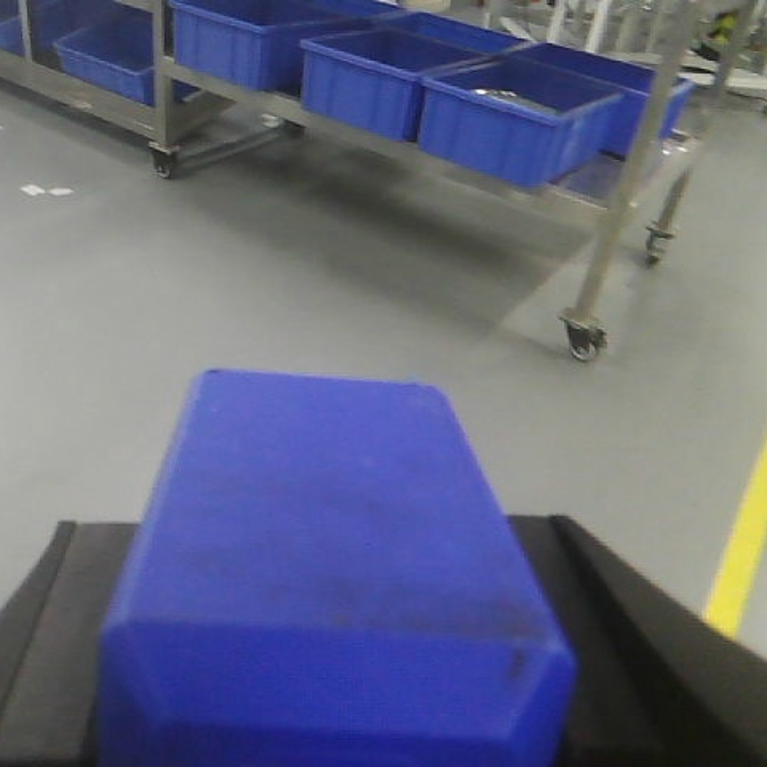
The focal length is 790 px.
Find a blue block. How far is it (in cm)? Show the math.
Pixel: (329, 603)
Edge pixels: (123, 569), (529, 569)
Apparent span = 529 − 123 = 406 px
Real span ≈ 4.2 cm
Depth = focal length × real span / apparent span = 790 × 4.2 / 406 = 8.2 cm
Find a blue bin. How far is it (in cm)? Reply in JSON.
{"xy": [524, 144], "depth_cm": 177.7}
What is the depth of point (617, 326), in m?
2.089
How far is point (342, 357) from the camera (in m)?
1.860
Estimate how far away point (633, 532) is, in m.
1.480
